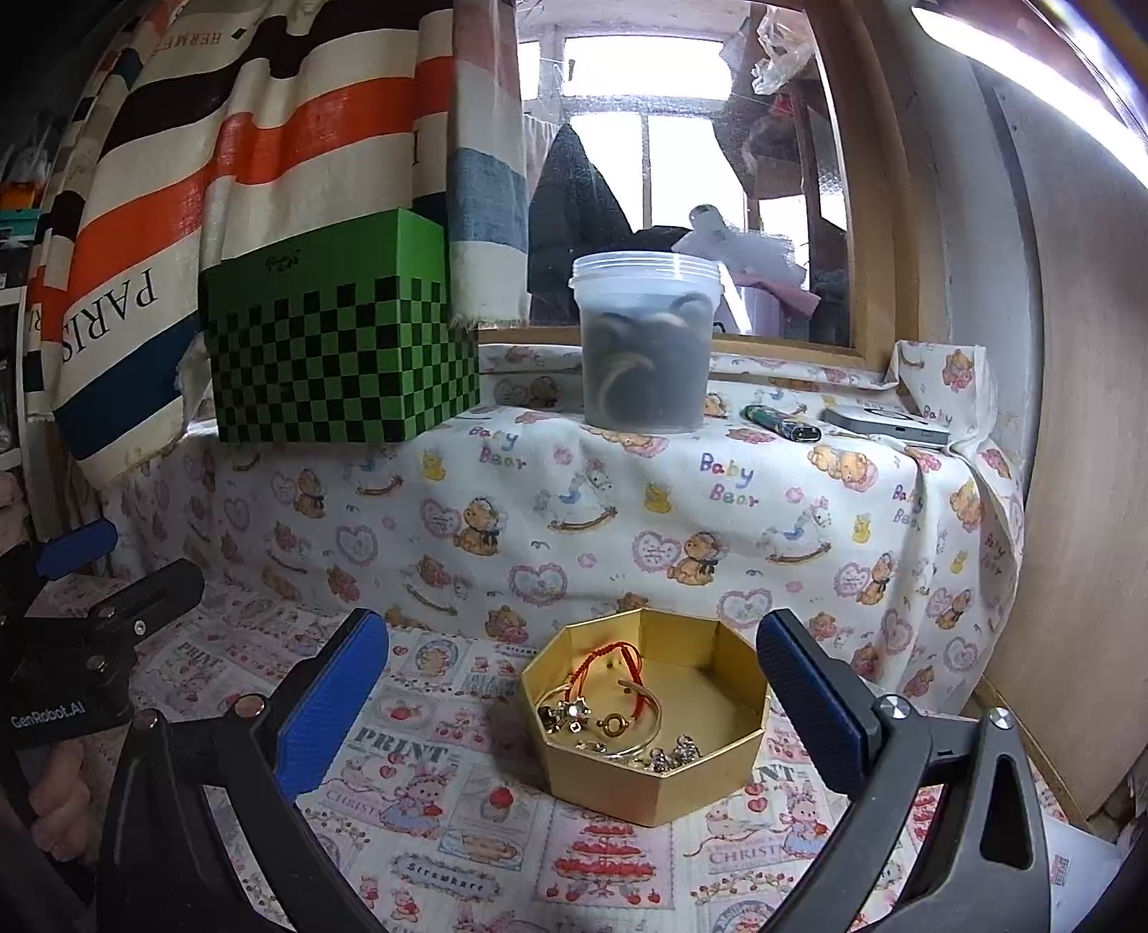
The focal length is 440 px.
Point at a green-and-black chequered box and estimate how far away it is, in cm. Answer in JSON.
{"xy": [338, 352], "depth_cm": 21.6}
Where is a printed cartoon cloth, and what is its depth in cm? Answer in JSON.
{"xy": [460, 812], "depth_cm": 15.0}
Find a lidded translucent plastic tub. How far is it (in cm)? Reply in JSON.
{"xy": [646, 345], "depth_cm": 23.5}
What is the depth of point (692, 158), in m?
1.060
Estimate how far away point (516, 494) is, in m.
0.252
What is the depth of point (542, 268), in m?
0.505
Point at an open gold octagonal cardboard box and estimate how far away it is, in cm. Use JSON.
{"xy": [650, 725], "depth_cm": 20.5}
